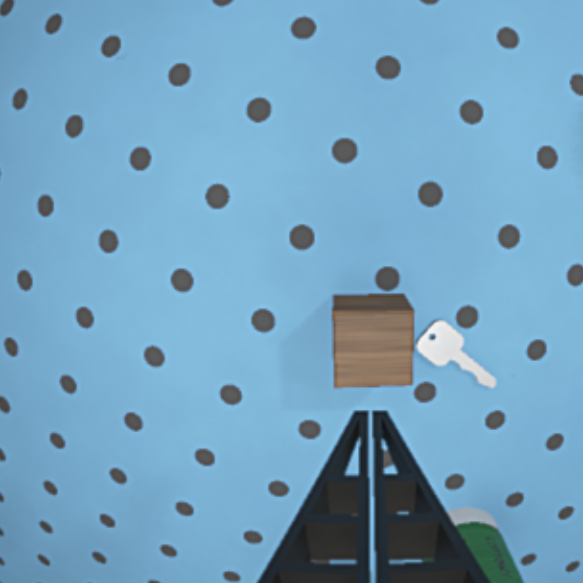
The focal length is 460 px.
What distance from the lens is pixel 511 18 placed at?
188mm

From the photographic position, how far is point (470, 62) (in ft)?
0.647

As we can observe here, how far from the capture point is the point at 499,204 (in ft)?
0.694

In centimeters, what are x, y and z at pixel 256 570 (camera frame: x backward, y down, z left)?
(-28.1, 19.4, 3.2)

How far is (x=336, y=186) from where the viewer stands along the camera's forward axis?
0.718 feet

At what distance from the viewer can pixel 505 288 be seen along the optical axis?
0.725 feet

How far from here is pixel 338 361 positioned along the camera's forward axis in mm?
201

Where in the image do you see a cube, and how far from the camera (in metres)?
(373, 340), 0.197 metres

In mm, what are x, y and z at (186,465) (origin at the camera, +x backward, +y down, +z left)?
(-264, 105, 67)

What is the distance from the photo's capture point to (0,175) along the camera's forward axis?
237mm

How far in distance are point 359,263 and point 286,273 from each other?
3.7cm

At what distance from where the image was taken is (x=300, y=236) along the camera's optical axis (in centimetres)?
22.6

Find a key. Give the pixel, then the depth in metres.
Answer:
(449,349), 0.227 metres
